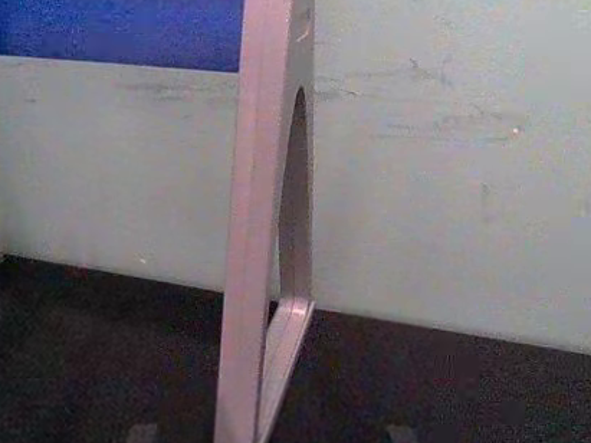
- distance camera the spot at (196, 25)
A. 254 millimetres
B. 426 millimetres
- A.
- Roughly how far is the spot at (423, 286) from the spot at (273, 171) in the actual scene?
A. 211 millimetres
B. 127 millimetres
C. 350 millimetres
- A.
- Let me know the depth of the spot at (423, 286).
A. 716 millimetres
B. 253 millimetres
C. 426 millimetres
- C.
- From the camera's point of view, is the spot at (154, 347) more than 200 millimetres away?
A. Yes
B. No
- A.
- hey which is further back, the spot at (273, 171) or the spot at (489, 351)
A. the spot at (273, 171)
B. the spot at (489, 351)
- B.
- Estimate the distance between the camera and the spot at (515, 281).
A. 264 millimetres
B. 411 millimetres
- B.
- how far the spot at (515, 281) from the spot at (196, 25)
A. 284 millimetres
B. 1216 millimetres
C. 749 millimetres
D. 461 millimetres
- A.
- How far does the camera sit from the spot at (51, 368)?
A. 361 millimetres
B. 790 millimetres
- A.
